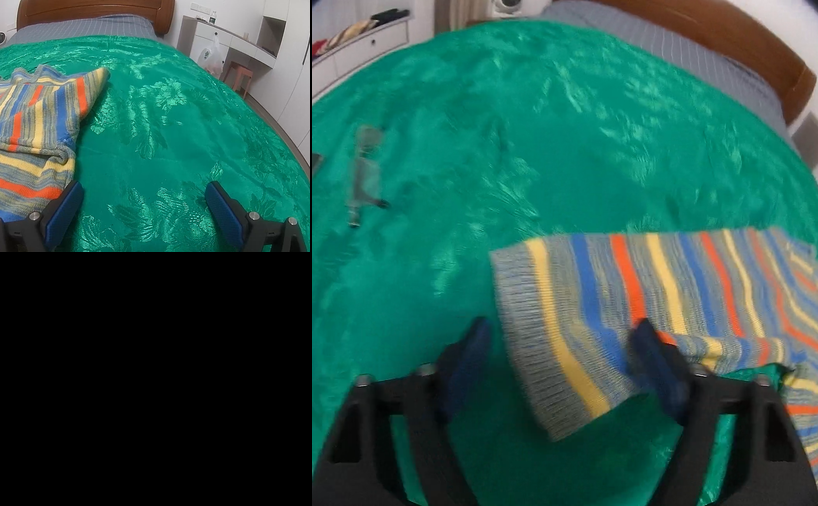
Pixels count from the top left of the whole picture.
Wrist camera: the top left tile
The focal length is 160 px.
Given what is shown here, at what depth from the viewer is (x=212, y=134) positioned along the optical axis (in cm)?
18.5

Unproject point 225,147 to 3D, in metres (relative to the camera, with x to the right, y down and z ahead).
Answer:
(0.083, 0.024, 0.169)

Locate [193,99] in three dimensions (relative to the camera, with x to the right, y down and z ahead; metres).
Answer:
(0.060, -0.041, 0.239)

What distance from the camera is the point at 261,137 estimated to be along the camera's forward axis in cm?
19.7

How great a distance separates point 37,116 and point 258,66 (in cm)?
239.8

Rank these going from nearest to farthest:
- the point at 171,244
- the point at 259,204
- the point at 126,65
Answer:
the point at 171,244, the point at 259,204, the point at 126,65

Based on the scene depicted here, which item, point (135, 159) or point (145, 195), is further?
point (135, 159)

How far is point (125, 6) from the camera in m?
1.252

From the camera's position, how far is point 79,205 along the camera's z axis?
9.4cm

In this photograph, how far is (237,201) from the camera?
0.271ft

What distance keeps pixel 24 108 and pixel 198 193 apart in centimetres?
22.6

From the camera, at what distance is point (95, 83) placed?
18.8 cm

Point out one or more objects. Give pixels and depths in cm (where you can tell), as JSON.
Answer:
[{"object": "striped knit sweater", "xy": [1, 121]}, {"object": "wooden headboard", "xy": [95, 6], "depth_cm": 118.5}, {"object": "white desk", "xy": [220, 36], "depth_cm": 126.5}, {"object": "green bedspread", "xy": [166, 129], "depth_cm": 18.4}]

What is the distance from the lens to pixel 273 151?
0.177 m

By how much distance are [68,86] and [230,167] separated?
8.13 inches

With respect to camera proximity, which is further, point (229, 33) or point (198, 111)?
point (229, 33)

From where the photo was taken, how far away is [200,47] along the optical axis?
1332 millimetres

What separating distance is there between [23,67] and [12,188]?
0.394 m
